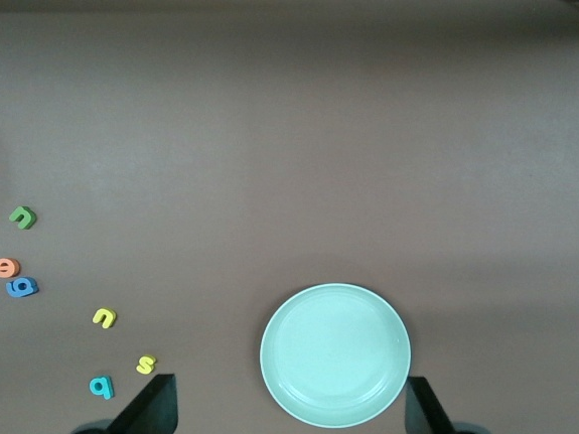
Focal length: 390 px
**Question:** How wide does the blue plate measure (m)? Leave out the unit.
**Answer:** 0.198

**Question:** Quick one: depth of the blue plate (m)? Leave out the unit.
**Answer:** 0.534

